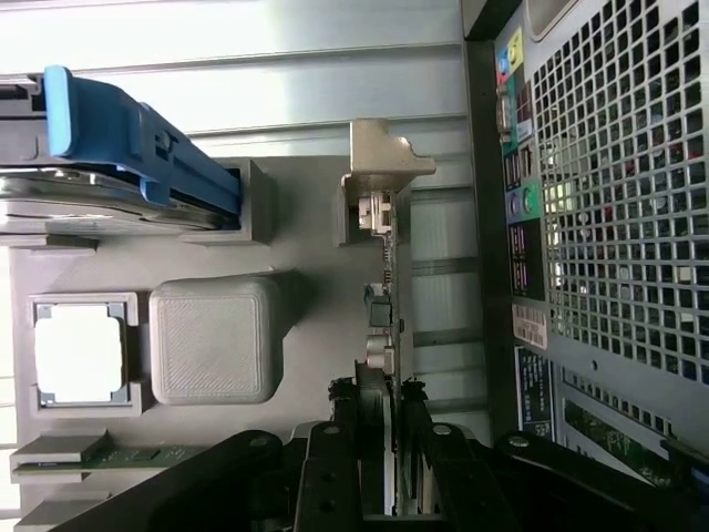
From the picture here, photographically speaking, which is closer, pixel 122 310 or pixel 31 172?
pixel 31 172

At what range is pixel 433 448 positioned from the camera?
0.101 m

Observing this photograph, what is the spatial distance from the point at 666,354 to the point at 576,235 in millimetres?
56

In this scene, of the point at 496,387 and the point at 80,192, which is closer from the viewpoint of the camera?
the point at 80,192

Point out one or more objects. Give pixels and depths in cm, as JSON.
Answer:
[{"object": "grey matte plastic tray", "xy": [311, 333], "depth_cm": 23.9}, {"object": "thin gpu", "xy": [383, 316], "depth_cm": 16.1}, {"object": "open steel PC case", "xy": [622, 223], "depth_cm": 13.4}]

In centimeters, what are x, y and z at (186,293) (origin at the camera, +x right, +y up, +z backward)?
(-3.8, -0.5, -9.9)

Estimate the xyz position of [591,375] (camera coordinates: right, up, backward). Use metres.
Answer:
(0.087, -0.038, -0.158)

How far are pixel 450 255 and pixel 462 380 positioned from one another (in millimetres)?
71

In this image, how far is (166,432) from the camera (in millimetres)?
239

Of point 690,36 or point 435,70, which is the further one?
point 435,70

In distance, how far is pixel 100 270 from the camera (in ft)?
0.772

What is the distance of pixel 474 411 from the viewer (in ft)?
0.808

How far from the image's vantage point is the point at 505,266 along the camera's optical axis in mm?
228

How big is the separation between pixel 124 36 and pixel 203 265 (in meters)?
0.135

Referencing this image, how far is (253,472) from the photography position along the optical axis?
0.322ft

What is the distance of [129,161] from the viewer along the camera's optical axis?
0.299 ft

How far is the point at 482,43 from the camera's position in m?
0.225

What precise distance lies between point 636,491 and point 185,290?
0.103 metres
